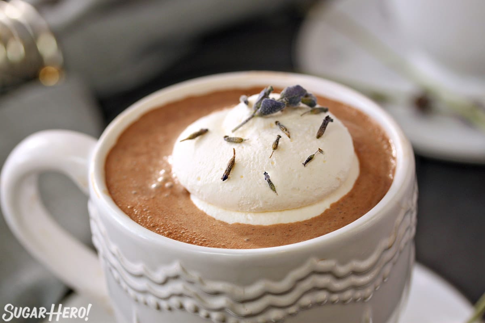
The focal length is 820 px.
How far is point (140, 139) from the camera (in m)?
0.255
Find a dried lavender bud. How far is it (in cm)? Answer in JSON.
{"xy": [229, 166], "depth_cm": 22.0}
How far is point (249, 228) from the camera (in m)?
0.217
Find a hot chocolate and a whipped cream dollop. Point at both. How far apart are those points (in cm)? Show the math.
Hot chocolate: pixel (198, 227), depth ≈ 21.8 cm
Whipped cream dollop: pixel (256, 162), depth ≈ 22.0 cm
Offset in the image plane ≈ 2.4 cm
Depth offset = 22.0 − 21.8 = 0.2 cm
Distance = √(offset in the image plane² + depth offset²) = √(2.4² + 0.2²) = 2.4 cm
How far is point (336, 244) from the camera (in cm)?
20.7
